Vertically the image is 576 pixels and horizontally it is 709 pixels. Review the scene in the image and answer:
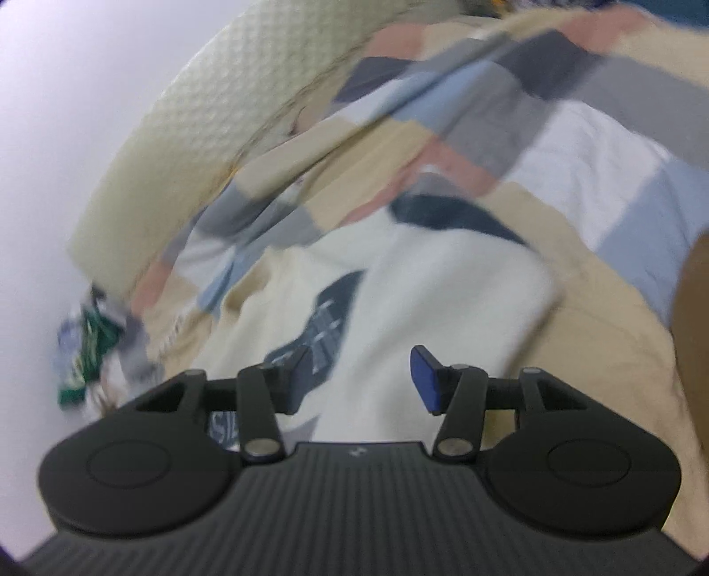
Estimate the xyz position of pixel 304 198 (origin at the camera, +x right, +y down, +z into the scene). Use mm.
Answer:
(-109, -152, 625)

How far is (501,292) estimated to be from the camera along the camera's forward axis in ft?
0.756

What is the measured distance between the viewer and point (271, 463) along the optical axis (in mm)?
54

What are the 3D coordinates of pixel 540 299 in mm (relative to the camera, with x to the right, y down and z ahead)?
(133, 17, 218)

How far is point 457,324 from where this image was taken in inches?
9.47

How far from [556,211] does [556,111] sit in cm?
18.7

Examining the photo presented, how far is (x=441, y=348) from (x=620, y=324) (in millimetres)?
134

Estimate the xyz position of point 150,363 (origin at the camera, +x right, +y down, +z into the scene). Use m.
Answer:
(-0.564, 0.234, 0.734)

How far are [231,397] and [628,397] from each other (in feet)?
0.630

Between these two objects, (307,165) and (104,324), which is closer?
(307,165)

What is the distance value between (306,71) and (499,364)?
1.035 metres

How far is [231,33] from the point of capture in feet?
2.581

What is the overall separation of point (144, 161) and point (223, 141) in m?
0.304

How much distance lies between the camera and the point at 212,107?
899 mm

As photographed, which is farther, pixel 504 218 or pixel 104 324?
pixel 104 324

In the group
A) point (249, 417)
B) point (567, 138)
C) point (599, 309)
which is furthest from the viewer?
point (567, 138)

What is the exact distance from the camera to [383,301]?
0.271m

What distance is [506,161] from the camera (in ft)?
1.185

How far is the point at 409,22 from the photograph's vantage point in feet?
2.858

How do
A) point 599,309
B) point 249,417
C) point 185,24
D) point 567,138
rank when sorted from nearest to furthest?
1. point 249,417
2. point 599,309
3. point 567,138
4. point 185,24

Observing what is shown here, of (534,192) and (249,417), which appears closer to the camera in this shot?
(249,417)

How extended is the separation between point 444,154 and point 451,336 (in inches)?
12.24

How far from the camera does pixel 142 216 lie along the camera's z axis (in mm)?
1002
